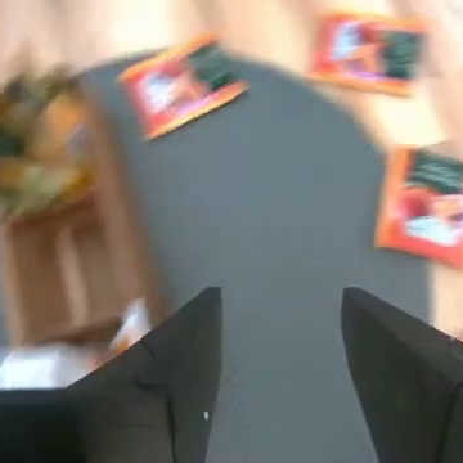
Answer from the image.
[INFO] the orange tea sachet seen at column 183, row 82 camera depth (inches): 13
[INFO] the orange tea sachet seen at column 183, row 82 physical width (inches): 3
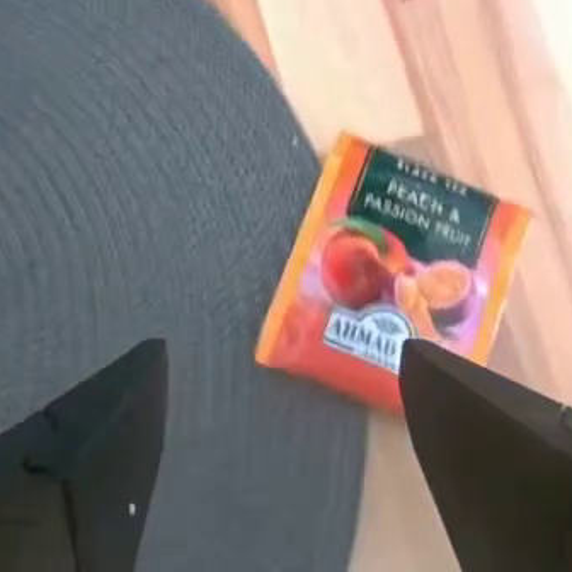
[INFO] the orange tea sachet camera depth (inches): 6
